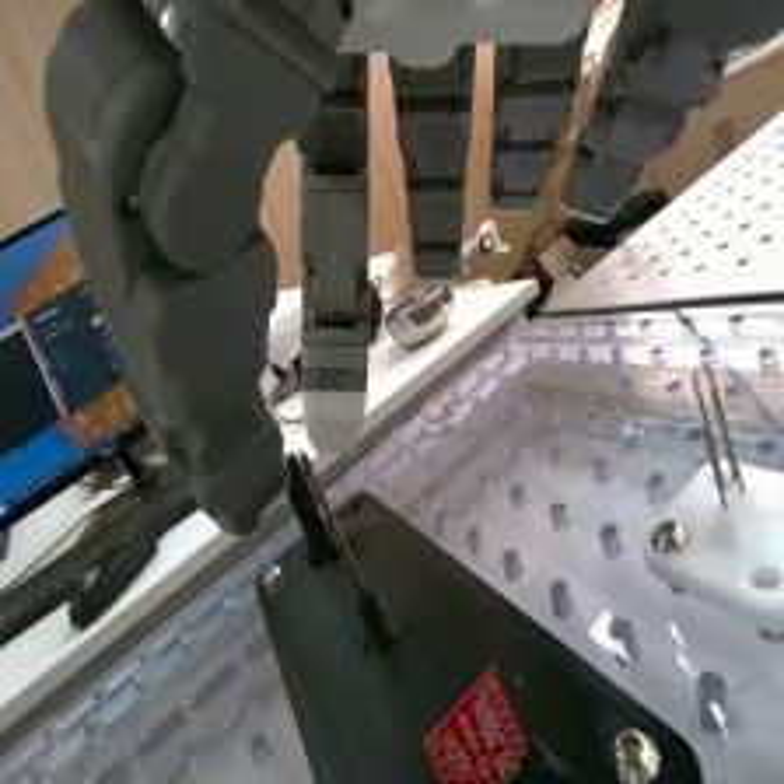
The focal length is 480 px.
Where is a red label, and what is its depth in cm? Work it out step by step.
Position in the image: (481, 740)
Opposite edges: (433, 756), (513, 720)
Apparent size = √((513 - 433)² + (756 - 720)²) = 88 px
True size ≈ 1.8 cm
Distance from the camera = focal length · true size / apparent size = 480 · 1.8 / 88 = 9.8 cm
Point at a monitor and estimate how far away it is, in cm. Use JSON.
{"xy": [68, 411], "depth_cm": 81.2}
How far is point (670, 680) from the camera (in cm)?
11.5
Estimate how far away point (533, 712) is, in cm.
11.5
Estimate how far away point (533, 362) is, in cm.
30.7
